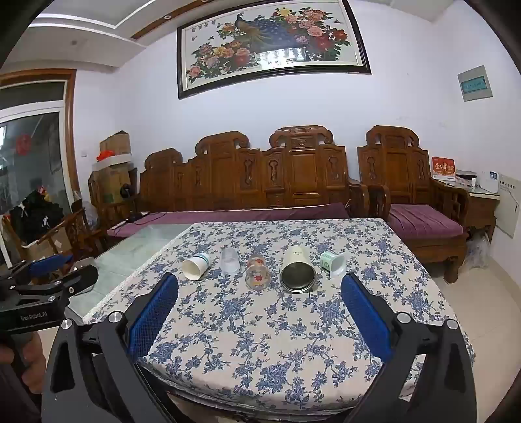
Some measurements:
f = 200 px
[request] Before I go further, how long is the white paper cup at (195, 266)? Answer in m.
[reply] 0.094
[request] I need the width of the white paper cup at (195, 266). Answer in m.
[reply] 0.064
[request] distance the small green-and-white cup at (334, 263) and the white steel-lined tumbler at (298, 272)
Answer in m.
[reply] 0.112
